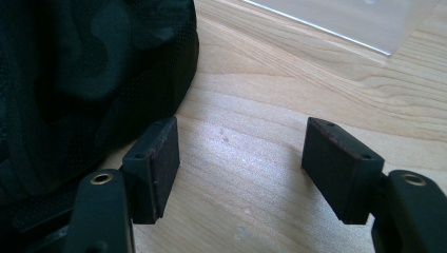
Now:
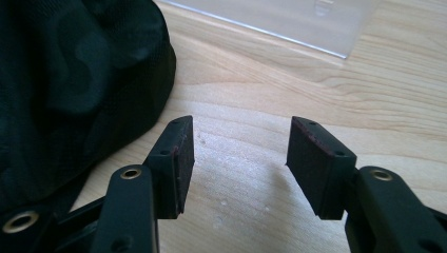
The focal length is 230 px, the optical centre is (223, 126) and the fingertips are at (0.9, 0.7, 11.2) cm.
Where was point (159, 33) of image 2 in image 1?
[186, 11]
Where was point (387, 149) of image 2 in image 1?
[437, 163]
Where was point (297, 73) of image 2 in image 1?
[334, 68]
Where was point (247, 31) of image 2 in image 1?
[279, 18]
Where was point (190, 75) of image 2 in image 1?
[213, 63]
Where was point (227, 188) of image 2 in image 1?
[251, 194]
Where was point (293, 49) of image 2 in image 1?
[330, 41]
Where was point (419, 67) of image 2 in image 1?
out of view
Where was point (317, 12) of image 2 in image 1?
[366, 0]
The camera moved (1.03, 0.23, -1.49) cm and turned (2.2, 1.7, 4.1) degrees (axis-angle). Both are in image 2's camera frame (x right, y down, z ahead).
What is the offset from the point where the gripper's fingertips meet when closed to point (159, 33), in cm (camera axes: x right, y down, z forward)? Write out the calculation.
Match in image 1: (186, 11)
Lens distortion: small
Without the rotation = (186, 11) rotated by (-2.2, -1.7, -4.1) degrees = (172, 24)
Parallax in x = 172 - 159 = 13 px
Pixels from centre = 172 - 223 = -51 px
Depth = (focal length · move right - pixels from centre · move ahead) / parallax = (230 · 1.03 - (-51) · (-1.49)) / 13 = (236.9 - 75.99) / 13 = 160.91 / 13 = 12.4 cm
Right of the camera = (x - centre x) · depth / focal length = (159 - 223) · 12.4 / 230 = -3.5 cm
Down from the camera = (y - centre y) · depth / focal length = (33 - 126) · 12.4 / 230 = -5.0 cm
Offset = (right, down, depth) - fingertips = (-3.5, -5.0, 12.4) - (0.9, 0.7, 11.2) = (-4.4, -5.7, 1.2) cm
Between the fingers? no
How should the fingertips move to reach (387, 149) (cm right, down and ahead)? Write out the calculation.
Match in image 1: (437, 163)
Lens distortion: small
Without the rotation = (437, 163) rotated by (-2.2, -1.7, -4.1) degrees = (428, 156)
Parallax in x = 428 - 387 = 41 px
Pixels from centre = 428 - 223 = 205 px
Depth = (focal length · move right - pixels from centre · move ahead) / parallax = (230 · 1.03 - 205 · (-1.49)) / 41 = (236.9 - (-305.45)) / 41 = 542.35 / 41 = 13.2 cm
Right of the camera = (x - centre x) · depth / focal length = (387 - 223) · 13.2 / 230 = 9.4 cm
Down from the camera = (y - centre y) · depth / focal length = (149 - 126) · 13.2 / 230 = 1.3 cm
Offset = (right, down, depth) - fingertips = (9.4, 1.3, 13.2) - (0.9, 0.7, 11.2) = (8.5, 0.6, 2.0) cm
Between the fingers? no
